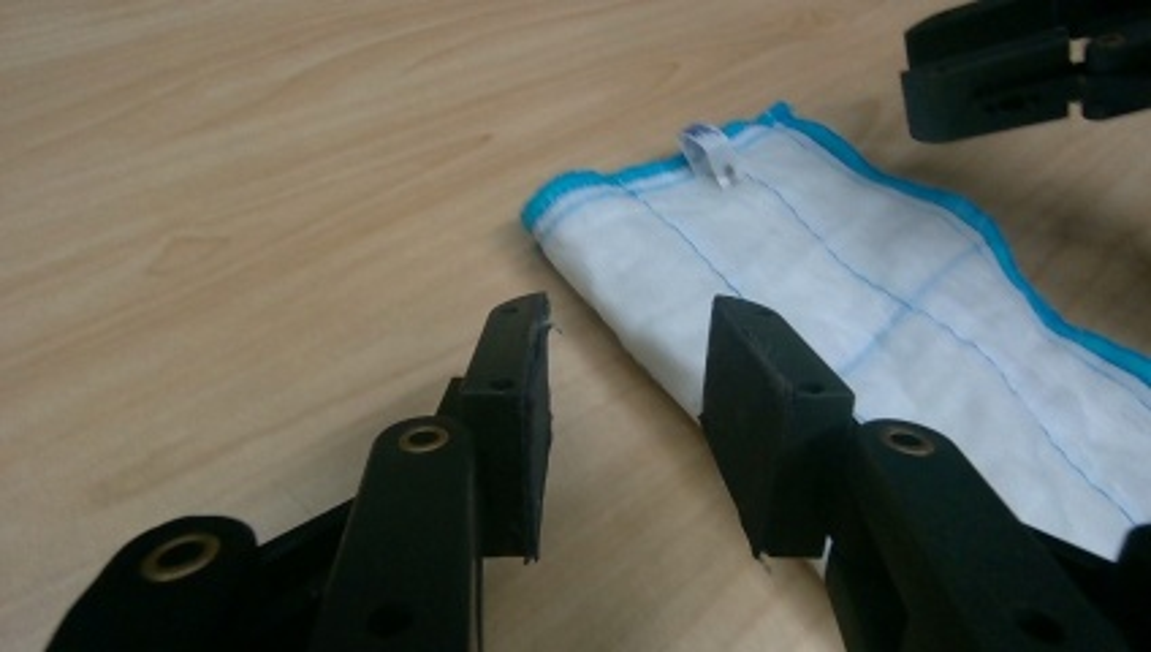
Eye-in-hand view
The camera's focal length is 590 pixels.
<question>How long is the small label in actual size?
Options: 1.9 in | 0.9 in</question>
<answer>0.9 in</answer>
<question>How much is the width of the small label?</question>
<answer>0.6 in.</answer>
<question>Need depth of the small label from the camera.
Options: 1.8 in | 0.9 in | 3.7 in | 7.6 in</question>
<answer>7.6 in</answer>
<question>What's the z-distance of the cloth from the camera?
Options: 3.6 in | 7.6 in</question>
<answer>7.6 in</answer>
